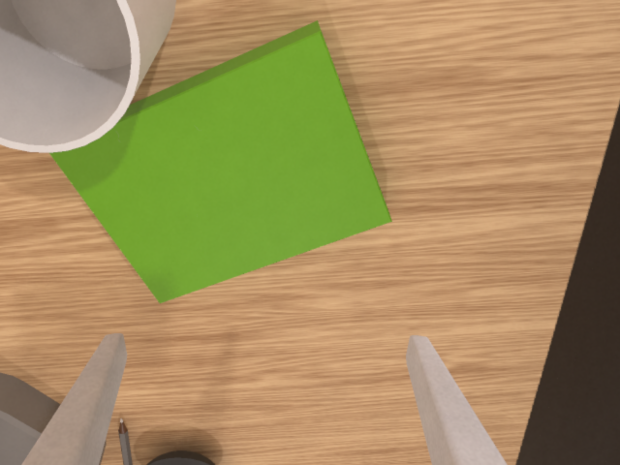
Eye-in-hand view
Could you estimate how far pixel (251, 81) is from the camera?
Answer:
27.1 centimeters.
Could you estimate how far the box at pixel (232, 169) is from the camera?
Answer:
29.7 centimeters.
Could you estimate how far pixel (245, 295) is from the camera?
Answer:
37.7 centimeters.
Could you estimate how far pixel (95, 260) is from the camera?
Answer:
35.1 centimeters.
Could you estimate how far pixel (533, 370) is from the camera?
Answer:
43.7 centimeters.
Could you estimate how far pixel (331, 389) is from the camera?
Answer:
43.7 centimeters.
